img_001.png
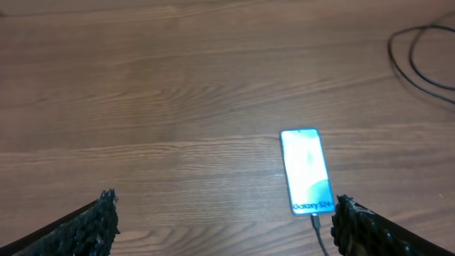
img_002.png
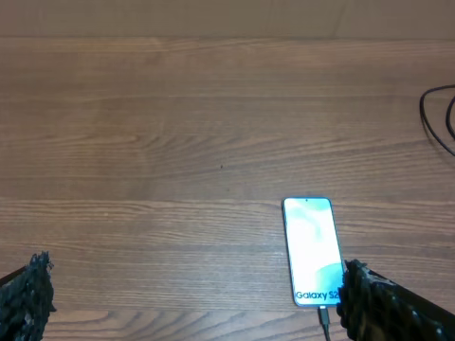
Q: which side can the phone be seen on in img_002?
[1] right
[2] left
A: [1] right
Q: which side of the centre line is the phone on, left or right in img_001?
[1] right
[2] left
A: [1] right
